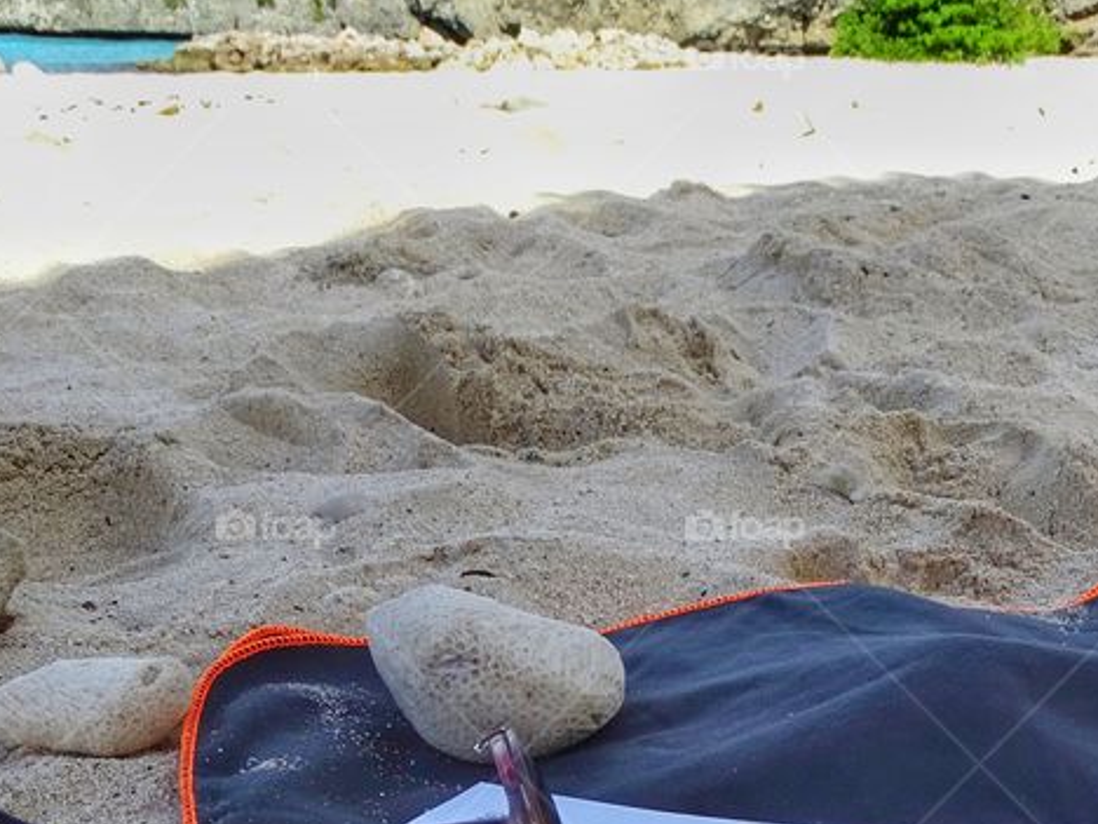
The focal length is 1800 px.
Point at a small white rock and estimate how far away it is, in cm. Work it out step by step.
Pixel: (491, 672)
Endpoints: (371, 642), (620, 703)
Size in the image = sqrt((620 - 371)**2 + (703 - 642)**2) = 256 px
True size ~ 7.6 cm
Distance = focal length * true size / size in the image = 1800 * 7.6 / 256 = 53.4 cm
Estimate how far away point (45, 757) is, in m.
0.558
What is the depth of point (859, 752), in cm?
50.0
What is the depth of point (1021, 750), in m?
0.492
